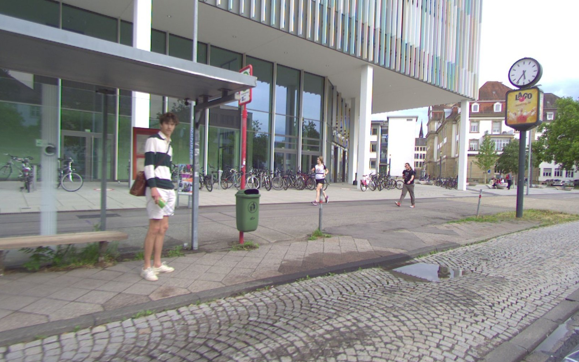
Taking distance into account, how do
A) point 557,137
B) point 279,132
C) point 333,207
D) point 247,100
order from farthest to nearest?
point 557,137 > point 279,132 > point 333,207 > point 247,100

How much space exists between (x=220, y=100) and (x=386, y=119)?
74497mm

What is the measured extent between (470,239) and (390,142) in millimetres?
67029

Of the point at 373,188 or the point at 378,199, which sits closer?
the point at 378,199

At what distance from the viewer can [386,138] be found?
72909 millimetres

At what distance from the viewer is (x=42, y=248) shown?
166 inches

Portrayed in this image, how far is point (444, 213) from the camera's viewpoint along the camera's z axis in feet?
40.1

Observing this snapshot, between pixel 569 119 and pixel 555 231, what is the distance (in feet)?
208

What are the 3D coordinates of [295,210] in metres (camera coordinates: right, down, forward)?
(0.19, 0.86, 10.88)

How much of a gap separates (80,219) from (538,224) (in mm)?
12413

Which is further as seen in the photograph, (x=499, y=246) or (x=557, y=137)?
(x=557, y=137)

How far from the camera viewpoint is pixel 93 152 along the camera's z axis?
4.81 meters

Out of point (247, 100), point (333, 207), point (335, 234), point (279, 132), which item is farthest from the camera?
point (279, 132)

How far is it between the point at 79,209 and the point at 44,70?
5571 mm

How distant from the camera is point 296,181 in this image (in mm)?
19852

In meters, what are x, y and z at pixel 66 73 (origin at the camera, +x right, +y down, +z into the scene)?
(-2.80, -1.30, 4.46)

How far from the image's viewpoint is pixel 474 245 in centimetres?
766

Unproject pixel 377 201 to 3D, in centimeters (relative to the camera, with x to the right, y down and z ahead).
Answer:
(373, 85, 1500)

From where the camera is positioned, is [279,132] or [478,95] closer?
[279,132]

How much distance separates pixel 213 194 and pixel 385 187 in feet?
47.8

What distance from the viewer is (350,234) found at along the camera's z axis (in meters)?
7.66

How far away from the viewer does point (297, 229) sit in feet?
25.7

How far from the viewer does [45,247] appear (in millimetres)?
4260
